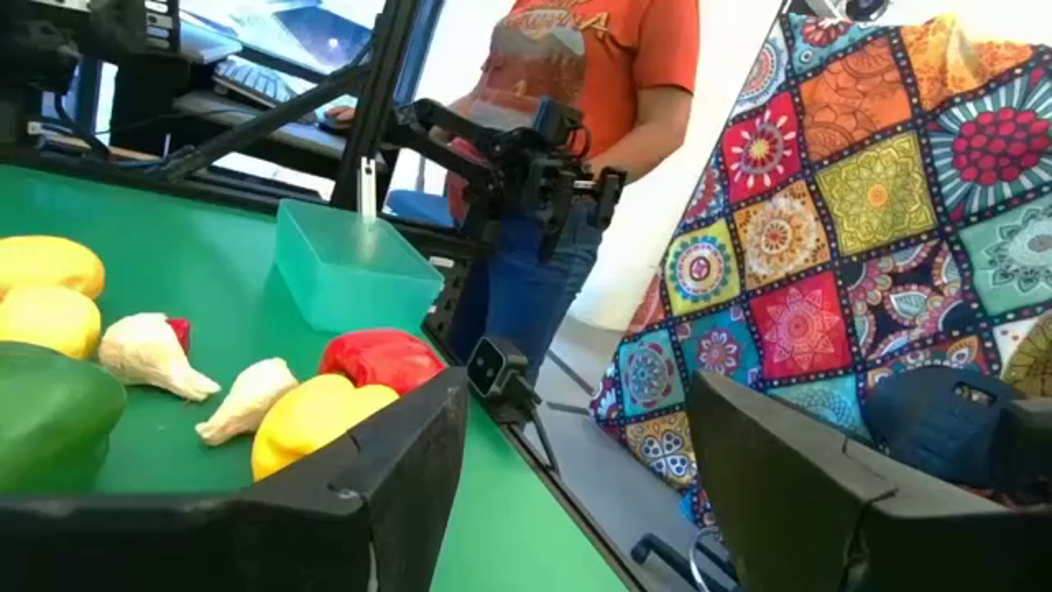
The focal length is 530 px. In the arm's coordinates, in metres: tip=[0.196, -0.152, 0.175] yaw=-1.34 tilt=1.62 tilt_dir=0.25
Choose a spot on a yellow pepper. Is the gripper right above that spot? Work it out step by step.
Yellow pepper: pixel (322, 408)
Going straight down, the gripper lands: below the image
Offset right in the image: about -0.080 m
Offset up in the image: about 0.161 m
Image right, in the arm's axes = (cos(yaw), sin(yaw)) = (cos(-1.34), sin(-1.34)) = (0.229, -0.973)
Image up, in the arm's axes = (-sin(yaw), cos(yaw)) = (0.973, 0.229)
Move = offset right * image right + offset up * image up = -0.080 * (0.229, -0.973) + 0.161 * (0.973, 0.229) = (0.138, 0.115) m
Goal = tip + move = (0.196, -0.152) + (0.138, 0.115) = (0.334, -0.037) m
Length of the move = sqrt(0.138^2 + 0.115^2) = 0.180 m
Lined up (within 0.02 m)? 0.180 >= 0.02, so no
